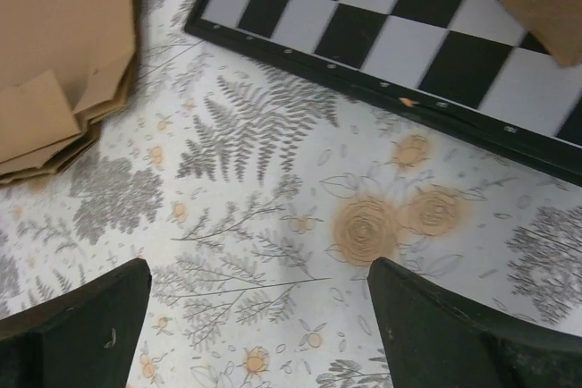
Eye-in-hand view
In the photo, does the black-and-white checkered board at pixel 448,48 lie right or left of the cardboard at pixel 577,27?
left
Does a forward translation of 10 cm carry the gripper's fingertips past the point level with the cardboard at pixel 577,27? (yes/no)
yes
